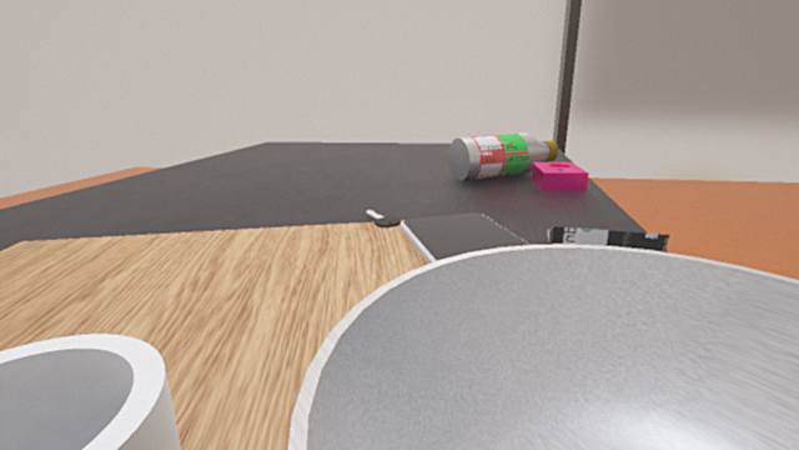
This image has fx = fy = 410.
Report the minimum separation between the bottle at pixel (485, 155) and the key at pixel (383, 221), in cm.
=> 16.3
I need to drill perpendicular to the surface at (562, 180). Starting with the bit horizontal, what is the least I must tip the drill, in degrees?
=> 0
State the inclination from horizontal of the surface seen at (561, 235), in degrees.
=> 90
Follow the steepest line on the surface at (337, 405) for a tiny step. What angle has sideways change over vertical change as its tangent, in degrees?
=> 13
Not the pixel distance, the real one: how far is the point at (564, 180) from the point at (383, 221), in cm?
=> 23.2
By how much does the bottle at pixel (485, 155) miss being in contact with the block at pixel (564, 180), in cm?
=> 0.6
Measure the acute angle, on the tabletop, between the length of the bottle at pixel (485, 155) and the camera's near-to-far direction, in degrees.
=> 69
